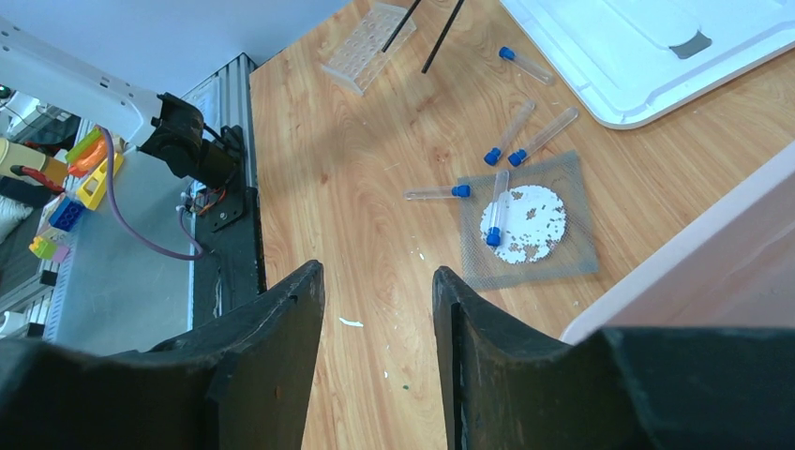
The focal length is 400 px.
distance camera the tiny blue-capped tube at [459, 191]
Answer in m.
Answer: 0.420
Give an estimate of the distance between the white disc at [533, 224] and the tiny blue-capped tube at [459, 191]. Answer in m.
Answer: 0.081
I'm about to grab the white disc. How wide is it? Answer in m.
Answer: 0.058
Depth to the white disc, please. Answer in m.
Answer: 0.386
